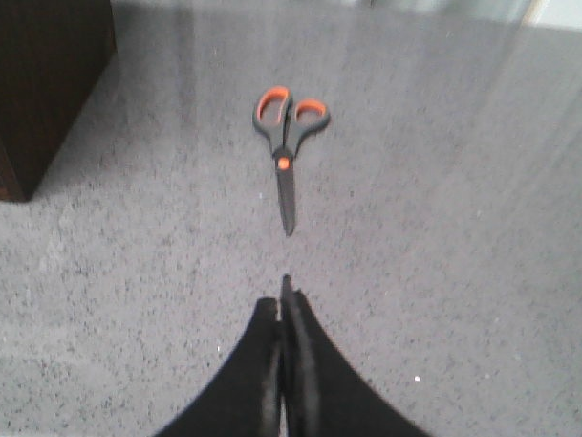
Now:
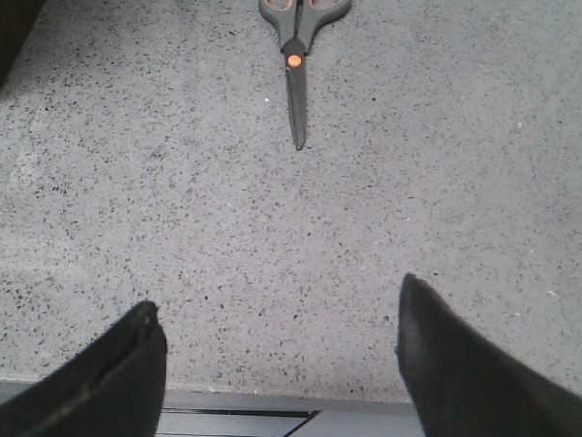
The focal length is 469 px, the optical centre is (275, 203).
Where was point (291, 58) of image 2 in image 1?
[280, 162]
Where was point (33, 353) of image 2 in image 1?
[54, 415]
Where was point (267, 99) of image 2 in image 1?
[260, 195]
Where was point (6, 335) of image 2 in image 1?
[31, 399]
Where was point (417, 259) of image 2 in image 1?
[395, 328]
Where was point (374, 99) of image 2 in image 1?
[352, 193]
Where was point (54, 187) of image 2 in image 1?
[78, 271]
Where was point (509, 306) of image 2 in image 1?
[479, 369]
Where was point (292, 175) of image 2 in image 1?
[283, 256]
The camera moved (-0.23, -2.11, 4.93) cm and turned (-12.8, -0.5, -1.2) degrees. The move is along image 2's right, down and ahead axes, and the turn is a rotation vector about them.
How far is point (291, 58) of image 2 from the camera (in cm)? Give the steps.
Match in image 1: (280, 162)
Lens distortion: small
Corrected for the turn = (280, 162) rotated by (12.8, 0.5, 1.2) degrees = (286, 53)
Shift in x = 286 - 291 = -5 px, too small to triangulate
Depth ≈ 36.5 cm
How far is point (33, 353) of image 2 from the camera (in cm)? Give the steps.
Match in image 1: (54, 415)
Lens distortion: small
Corrected for the turn = (54, 415) rotated by (12.8, 0.5, 1.2) degrees = (71, 294)
Shift in y = 294 - 353 = -59 px
Pixels from centre = 294 - 203 = 91 px
Depth = (focal length · move down - pixels from centre · move ahead) / shift = (469 · (-2.11) - 91 · 4.93) / (-59) = (-989.59 - 448.63) / (-59) = -1438.22 / (-59) = 24.4 cm
